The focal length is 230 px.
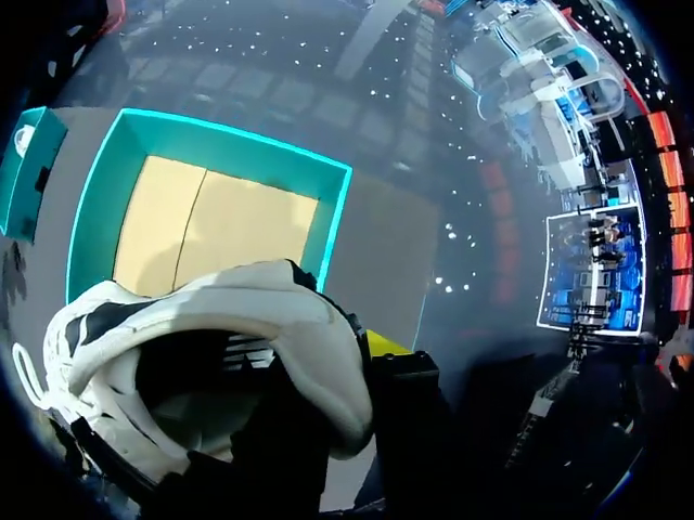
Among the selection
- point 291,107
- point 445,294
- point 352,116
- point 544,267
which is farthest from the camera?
point 544,267

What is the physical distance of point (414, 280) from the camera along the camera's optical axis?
48.0cm

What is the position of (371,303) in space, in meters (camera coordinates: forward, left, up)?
(0.437, -0.037, -0.105)

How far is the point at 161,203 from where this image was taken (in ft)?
0.94

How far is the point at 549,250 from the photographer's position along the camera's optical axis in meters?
0.84

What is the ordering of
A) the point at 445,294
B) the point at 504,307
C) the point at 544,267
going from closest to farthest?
the point at 445,294 → the point at 504,307 → the point at 544,267

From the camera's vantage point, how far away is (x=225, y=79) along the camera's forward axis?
13.08 inches

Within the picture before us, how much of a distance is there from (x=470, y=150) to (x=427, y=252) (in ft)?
1.25

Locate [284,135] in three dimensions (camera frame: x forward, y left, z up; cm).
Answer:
(38.5, 12.8, 21.6)

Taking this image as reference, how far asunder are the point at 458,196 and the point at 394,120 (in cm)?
25.4

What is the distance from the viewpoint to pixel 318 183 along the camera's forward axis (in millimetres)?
331

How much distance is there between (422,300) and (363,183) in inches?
11.08

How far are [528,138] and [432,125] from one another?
82.3 centimetres

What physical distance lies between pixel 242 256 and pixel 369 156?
31.5 centimetres

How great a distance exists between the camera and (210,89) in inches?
12.68

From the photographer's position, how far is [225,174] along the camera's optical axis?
335mm

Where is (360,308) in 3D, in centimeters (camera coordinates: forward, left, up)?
(42.8, -1.6, -11.1)

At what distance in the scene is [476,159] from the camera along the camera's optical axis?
60.1cm

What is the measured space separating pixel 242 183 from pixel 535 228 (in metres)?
1.06

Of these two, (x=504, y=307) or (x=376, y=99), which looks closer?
(x=376, y=99)

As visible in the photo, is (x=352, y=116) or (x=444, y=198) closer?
(x=352, y=116)

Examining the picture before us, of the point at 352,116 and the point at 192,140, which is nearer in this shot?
the point at 192,140

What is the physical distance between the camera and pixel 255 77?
359mm
